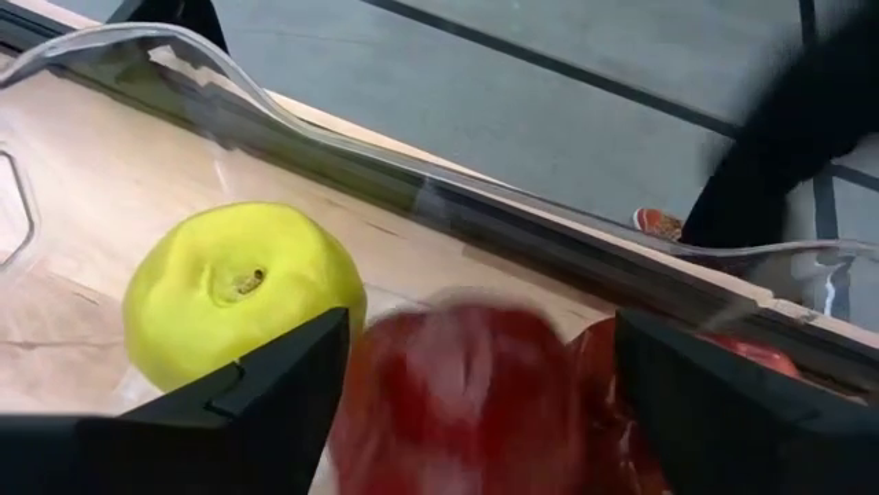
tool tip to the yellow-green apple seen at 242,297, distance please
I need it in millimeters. 73
